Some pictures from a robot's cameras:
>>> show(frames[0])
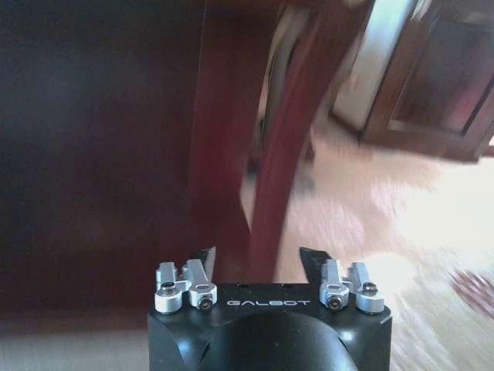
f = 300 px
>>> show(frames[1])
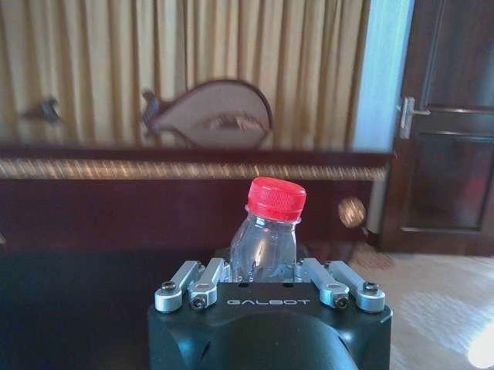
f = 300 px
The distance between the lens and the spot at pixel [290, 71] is 2.52 m.
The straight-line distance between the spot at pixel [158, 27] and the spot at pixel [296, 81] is 1.16 m.
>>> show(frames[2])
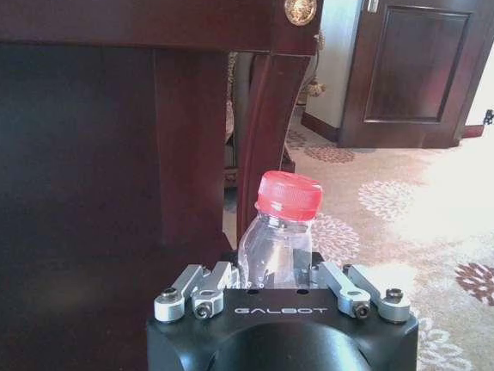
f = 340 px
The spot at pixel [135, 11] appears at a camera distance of 0.35 m.
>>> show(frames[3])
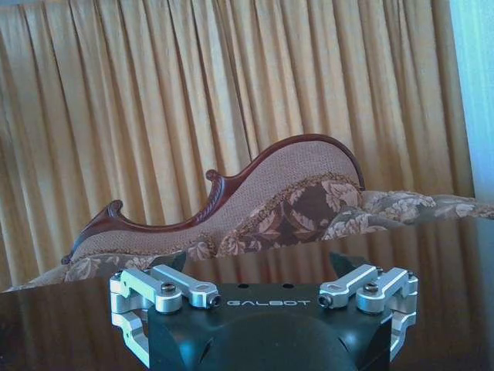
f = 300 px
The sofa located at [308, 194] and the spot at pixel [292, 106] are 1.00 m apart.
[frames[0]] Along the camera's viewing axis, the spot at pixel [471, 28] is 1.50 m out.
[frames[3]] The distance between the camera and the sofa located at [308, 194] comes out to 1.36 m.
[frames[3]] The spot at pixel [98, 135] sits 2.16 m from the camera.
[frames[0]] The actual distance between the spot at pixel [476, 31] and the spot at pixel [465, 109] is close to 0.45 m.
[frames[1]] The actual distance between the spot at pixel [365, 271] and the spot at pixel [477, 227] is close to 0.87 m.
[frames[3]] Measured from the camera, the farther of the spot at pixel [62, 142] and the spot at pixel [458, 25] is the spot at pixel [62, 142].
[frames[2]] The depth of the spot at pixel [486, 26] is 1.66 m.
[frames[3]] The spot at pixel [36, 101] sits 2.13 m from the camera.
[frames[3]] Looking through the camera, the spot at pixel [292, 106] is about 2.15 m away.
